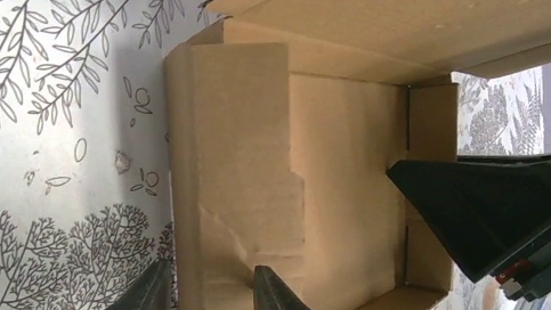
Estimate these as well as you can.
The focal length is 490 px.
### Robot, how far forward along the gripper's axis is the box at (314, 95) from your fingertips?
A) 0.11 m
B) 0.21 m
A

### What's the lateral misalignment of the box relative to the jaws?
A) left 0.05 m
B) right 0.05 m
B

